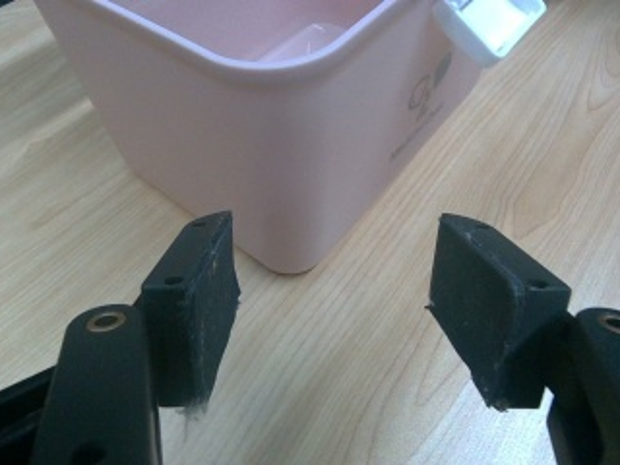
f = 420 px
what's the real distance the spot at pixel (62, 37) to the pink box at (291, 165)
Give it in mm. Roughly is fine.
Just about 122 mm.

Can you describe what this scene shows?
A pale pink plastic container with a white handle or latch sits on a light wood-grain surface. Two black gripper fingers reach in from the bottom of the view, spread apart with nothing between them.

Say the depth of the pink box at (291, 165). Give it in mm. Roughly is fine.
The depth is 147 mm.

Distance of the spot at pixel (99, 78) from the lens? Give it in mm. Roughly is fine.
Looks like 182 mm.

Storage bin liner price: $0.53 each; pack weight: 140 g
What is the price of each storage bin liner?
Each storage bin liner costs $0.53.

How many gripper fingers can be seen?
Two gripper fingers can be seen.

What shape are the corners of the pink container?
Rounded

